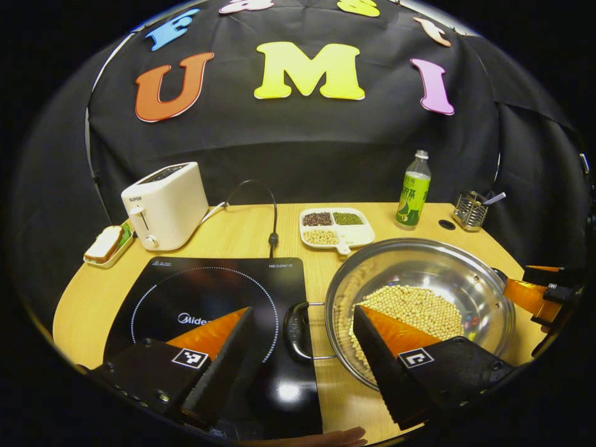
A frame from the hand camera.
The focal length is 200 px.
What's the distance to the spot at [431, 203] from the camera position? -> The spot at [431, 203] sits about 54.6 cm away.
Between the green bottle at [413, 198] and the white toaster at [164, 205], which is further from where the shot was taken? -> The green bottle is the farther one.
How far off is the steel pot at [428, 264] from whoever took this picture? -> Its depth is about 25.7 cm.
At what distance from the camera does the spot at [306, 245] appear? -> Roughly 37.4 cm from the viewpoint.
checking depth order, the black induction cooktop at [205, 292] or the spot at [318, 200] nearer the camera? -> The black induction cooktop at [205, 292] sits closer.
